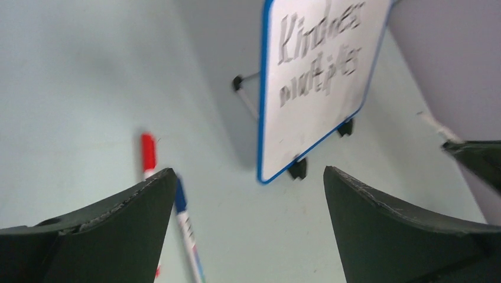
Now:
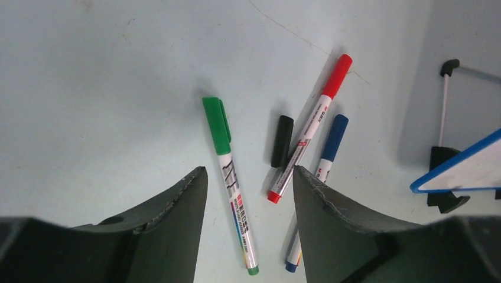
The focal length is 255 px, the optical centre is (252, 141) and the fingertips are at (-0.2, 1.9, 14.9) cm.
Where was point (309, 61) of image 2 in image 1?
[118, 155]
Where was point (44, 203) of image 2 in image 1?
out of view
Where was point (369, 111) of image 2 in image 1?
[195, 152]
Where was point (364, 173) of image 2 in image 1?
[224, 196]
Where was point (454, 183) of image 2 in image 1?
[290, 156]
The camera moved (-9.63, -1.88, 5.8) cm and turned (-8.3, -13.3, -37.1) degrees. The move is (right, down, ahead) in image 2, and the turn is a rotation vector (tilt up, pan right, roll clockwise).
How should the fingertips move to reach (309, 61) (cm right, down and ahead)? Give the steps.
Same point in image 1: (118, 155)
Lens distortion: small
Corrected for the turn = (118, 155) rotated by (8.3, 13.3, 37.1) degrees = (209, 60)
Shift in x = 209 − 309 = -100 px
Pixels from centre = 209 − 252 = -43 px
Depth = (focal length × move right − pixels from centre × move ahead) ÷ shift = (255 × (-9.63) − (-43) × 5.8) ÷ (-100) = (-2455.65 − (-249.4)) ÷ (-100) = -2206.25 ÷ (-100) = 22.1 cm
Right of the camera = (x − centre x) × depth ÷ focal length = (309 − 252) × 22.1 ÷ 255 = 4.9 cm
Down from the camera = (y − centre y) × depth ÷ focal length = (61 − 141) × 22.1 ÷ 255 = -6.9 cm
From the fingertips = (right, down, depth) − fingertips = (4.9, -6.9, 22.1) − (-0.2, 1.9, 14.9) = (5.1, -8.8, 7.2) cm
If I closed now, would that point be between the fingertips? no
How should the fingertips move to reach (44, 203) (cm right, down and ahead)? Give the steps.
Same point in image 1: out of view, so can't triangulate
Depth by eye ≈ 15.0 cm
Right of the camera ≈ -12.4 cm
Down from the camera ≈ 3.7 cm
From the fingertips = (right, down, depth) − fingertips = (-12.4, 3.7, 15.0) − (-0.2, 1.9, 14.9) = (-12.2, 1.8, 0.1) cm
If I closed now, would that point be between the fingertips? no
